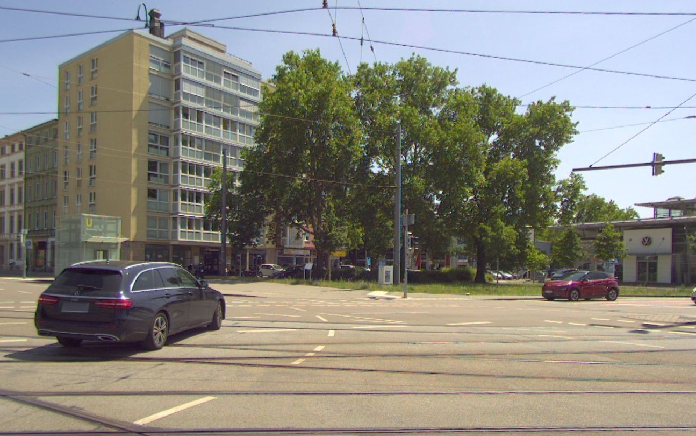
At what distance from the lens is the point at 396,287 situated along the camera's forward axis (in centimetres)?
3112

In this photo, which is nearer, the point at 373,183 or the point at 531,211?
the point at 373,183

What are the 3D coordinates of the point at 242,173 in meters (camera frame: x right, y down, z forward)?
(-9.78, -3.89, 48.47)

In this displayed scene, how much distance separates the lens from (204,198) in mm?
47204

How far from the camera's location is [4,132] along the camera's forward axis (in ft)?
220

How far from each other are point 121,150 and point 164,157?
14.1ft

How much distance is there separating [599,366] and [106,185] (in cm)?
5214

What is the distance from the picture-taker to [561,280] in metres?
28.6

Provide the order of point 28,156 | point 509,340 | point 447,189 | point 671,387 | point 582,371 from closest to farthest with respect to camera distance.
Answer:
1. point 671,387
2. point 582,371
3. point 509,340
4. point 447,189
5. point 28,156

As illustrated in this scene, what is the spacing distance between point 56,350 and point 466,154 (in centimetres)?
4080

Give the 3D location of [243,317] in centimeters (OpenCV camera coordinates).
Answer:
(-264, 241, 1305)

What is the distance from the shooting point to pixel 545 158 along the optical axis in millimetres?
57090

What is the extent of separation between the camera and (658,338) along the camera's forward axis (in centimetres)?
1153

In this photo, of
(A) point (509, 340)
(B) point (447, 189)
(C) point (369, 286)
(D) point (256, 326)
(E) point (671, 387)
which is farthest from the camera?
(B) point (447, 189)

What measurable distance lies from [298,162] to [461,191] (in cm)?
1831

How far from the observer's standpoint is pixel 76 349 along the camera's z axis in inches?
315

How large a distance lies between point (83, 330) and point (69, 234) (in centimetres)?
2942

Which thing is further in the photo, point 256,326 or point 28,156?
point 28,156

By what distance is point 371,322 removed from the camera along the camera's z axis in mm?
12813

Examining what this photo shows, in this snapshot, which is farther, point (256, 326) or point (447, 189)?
point (447, 189)

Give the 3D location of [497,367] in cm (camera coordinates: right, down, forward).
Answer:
(216, 209, 773)

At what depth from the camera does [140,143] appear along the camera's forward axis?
167ft

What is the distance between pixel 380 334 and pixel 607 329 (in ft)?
19.7
